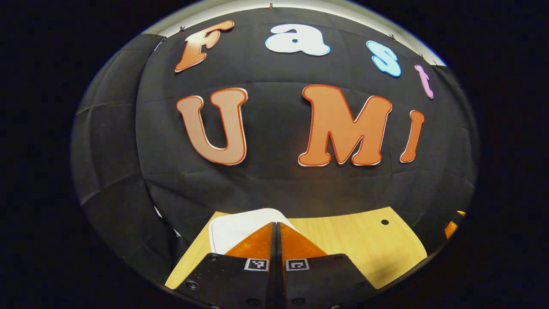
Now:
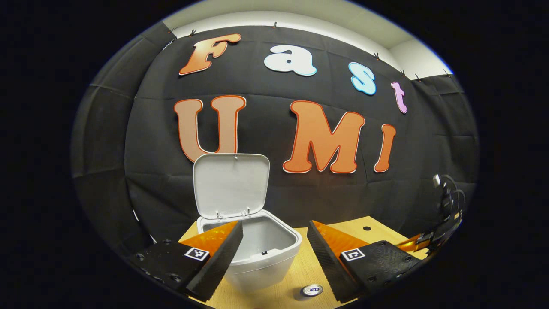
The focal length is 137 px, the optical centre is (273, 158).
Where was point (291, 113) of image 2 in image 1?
[304, 100]
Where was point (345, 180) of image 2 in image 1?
[369, 171]
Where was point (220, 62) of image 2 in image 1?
[215, 51]
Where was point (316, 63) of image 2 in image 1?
[328, 41]
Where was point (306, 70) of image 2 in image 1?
[317, 49]
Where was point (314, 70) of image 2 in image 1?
[327, 49]
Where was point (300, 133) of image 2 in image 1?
[317, 122]
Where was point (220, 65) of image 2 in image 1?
[216, 54]
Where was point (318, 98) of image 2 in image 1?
[336, 81]
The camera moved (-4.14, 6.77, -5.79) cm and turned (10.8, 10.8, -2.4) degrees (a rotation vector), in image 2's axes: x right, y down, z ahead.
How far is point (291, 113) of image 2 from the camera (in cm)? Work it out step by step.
In image 1: (304, 100)
Lens distortion: too large to triangulate
Depth ≈ 52.2 cm
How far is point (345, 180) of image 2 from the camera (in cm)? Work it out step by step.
In image 1: (369, 171)
Lens distortion: too large to triangulate
Depth ≈ 61.9 cm
